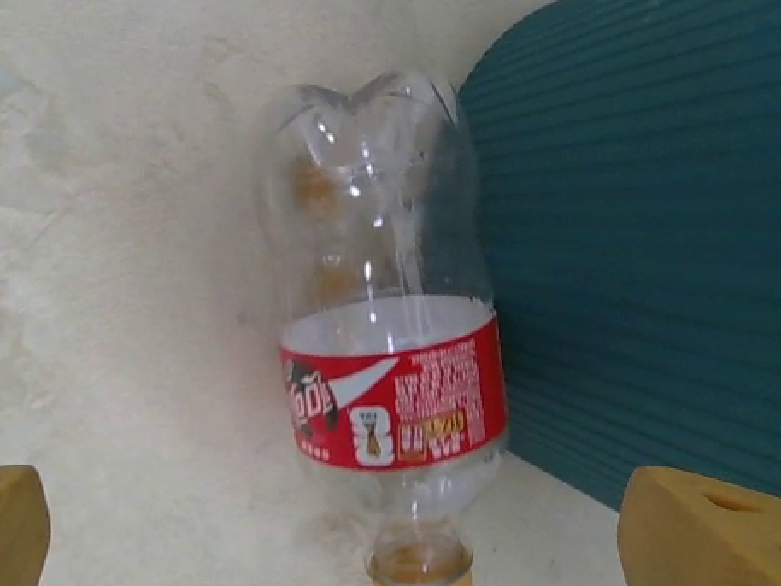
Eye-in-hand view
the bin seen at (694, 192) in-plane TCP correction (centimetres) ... right 7.4, up 2.2
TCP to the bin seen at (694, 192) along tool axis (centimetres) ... 6.1
